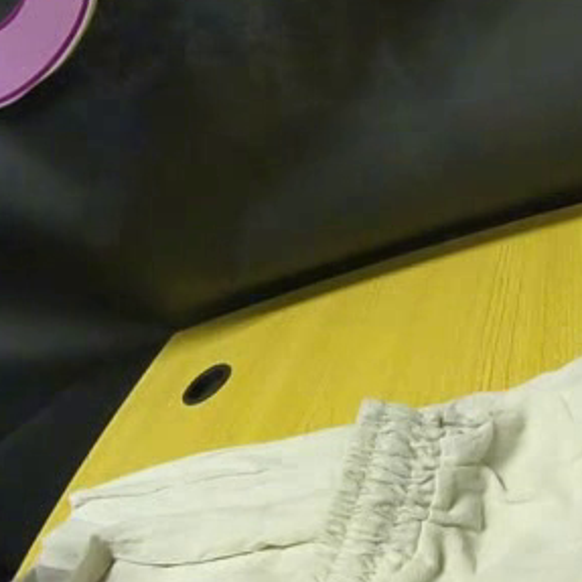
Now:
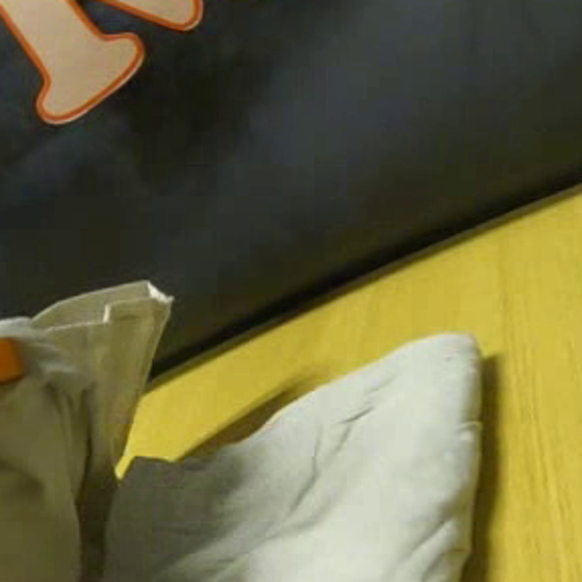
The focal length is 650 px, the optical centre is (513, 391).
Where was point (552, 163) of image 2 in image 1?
out of view
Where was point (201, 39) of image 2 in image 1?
out of view
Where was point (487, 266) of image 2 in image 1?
out of view
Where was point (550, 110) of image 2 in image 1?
out of view
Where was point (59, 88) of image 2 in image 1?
out of view
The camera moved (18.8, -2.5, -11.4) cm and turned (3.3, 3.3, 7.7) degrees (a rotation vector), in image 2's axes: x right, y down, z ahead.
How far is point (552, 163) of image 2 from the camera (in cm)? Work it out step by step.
In image 1: out of view, so can't triangulate
Estimated depth ≈ 57.8 cm
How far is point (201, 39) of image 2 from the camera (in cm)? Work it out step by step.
In image 1: out of view, so can't triangulate
Estimated depth ≈ 44.2 cm
